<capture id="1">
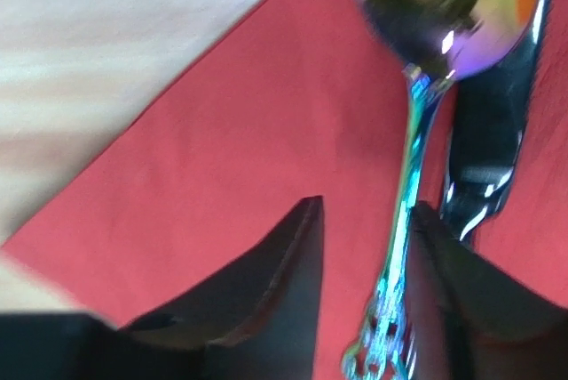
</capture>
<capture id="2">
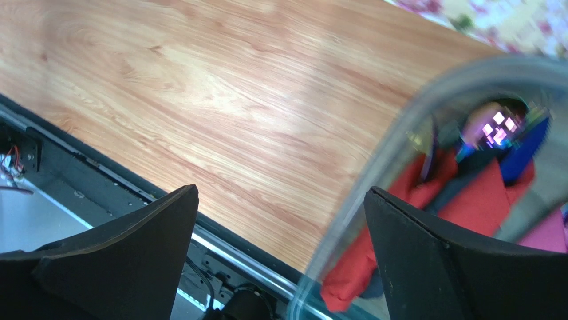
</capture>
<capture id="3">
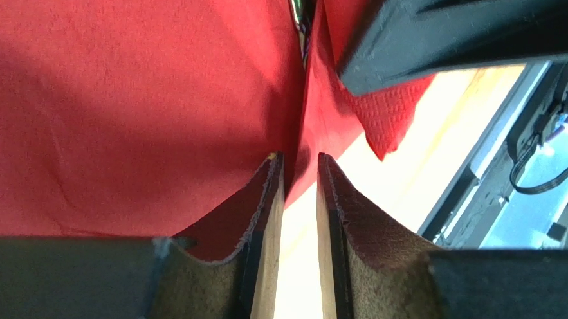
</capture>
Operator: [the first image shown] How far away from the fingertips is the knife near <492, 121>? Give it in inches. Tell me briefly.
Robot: Looks like 1.6 inches.
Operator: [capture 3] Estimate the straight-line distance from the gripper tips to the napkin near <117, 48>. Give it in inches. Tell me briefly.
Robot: Around 2.9 inches to the napkin near <117, 48>.
